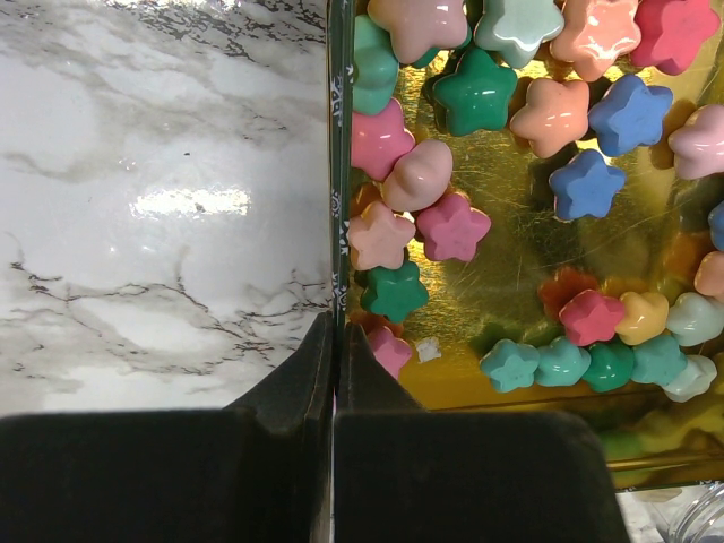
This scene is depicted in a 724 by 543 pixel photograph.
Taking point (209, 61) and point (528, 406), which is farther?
point (528, 406)

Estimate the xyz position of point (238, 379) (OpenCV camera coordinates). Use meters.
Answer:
(-0.053, 0.043, 0.186)

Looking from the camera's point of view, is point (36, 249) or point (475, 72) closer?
point (475, 72)

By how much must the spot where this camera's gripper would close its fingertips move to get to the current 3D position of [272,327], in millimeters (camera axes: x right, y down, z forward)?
(-30, 1, 26)

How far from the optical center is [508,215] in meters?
0.155

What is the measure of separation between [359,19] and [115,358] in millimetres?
151

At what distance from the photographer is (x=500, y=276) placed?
6.59 inches

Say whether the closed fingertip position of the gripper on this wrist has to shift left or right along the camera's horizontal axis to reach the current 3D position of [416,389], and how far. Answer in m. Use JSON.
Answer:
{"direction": "right", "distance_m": 0.029}

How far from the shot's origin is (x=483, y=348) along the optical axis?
0.607 feet

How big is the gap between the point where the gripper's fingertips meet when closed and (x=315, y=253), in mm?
32

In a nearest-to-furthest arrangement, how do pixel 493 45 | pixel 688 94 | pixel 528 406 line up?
1. pixel 493 45
2. pixel 688 94
3. pixel 528 406

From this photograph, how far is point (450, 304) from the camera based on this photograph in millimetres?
172

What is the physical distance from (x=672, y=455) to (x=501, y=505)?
237 mm

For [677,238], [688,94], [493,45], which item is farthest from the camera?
[677,238]

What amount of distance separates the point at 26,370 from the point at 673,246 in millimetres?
257

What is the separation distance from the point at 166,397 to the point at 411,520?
183 mm

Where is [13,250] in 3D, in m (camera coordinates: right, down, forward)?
(-0.118, -0.009, 0.147)

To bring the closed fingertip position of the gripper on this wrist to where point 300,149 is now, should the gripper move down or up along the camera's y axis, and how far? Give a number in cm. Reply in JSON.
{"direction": "up", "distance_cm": 6.0}

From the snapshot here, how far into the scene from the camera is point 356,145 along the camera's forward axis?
127 mm

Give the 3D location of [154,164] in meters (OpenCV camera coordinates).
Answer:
(-0.067, -0.036, 0.140)

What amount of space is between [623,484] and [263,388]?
200mm

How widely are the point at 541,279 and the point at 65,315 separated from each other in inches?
7.06

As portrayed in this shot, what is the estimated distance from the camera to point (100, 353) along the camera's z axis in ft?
0.562

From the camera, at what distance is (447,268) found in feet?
0.535

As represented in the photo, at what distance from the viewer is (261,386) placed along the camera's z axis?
0.295 feet

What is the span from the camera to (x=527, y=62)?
122 mm

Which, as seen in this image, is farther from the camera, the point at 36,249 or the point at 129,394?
the point at 129,394
